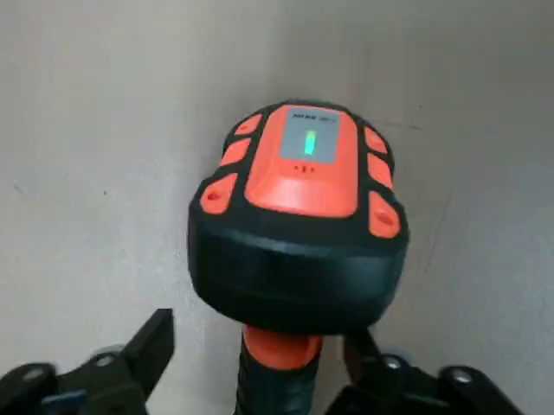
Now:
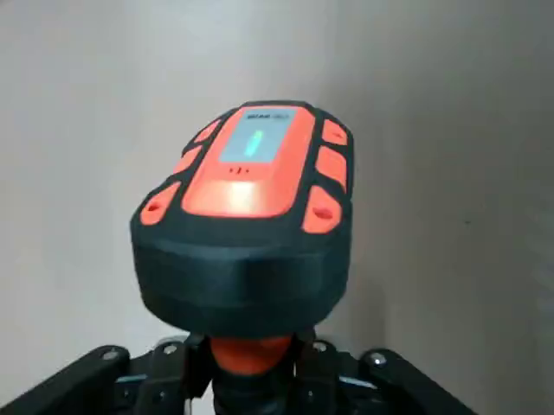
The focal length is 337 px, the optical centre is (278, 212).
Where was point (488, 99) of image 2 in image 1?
out of view
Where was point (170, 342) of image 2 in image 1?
on the gripper
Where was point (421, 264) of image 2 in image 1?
out of view
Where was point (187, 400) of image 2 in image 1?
on the gripper
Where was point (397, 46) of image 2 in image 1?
out of view
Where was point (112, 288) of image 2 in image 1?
[43, 182]
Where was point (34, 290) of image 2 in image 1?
out of view
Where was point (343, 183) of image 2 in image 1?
on the gripper
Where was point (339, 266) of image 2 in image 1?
on the gripper
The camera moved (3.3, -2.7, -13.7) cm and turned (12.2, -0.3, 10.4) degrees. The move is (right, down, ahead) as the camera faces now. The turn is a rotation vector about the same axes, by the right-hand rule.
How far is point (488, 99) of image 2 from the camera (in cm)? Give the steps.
Same point in image 1: out of view, so can't triangulate
Depth ≈ 29.6 cm
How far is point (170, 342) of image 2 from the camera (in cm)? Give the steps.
Same point in image 1: it moves with the camera, so can't triangulate
Depth ≈ 11.8 cm
